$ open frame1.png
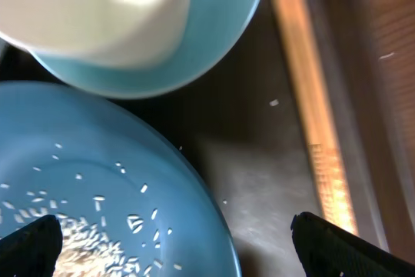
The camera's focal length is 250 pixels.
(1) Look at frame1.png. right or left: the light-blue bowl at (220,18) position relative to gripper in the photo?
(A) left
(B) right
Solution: B
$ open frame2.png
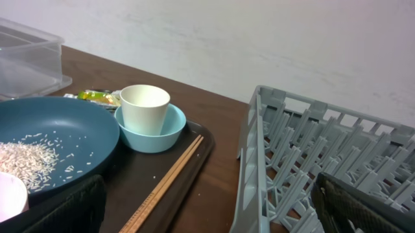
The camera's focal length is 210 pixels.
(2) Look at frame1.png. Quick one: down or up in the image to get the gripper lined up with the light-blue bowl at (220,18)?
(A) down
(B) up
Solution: B
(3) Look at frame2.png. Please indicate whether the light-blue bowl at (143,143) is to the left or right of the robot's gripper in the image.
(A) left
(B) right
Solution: A
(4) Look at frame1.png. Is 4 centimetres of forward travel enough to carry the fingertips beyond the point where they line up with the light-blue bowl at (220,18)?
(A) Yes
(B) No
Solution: B
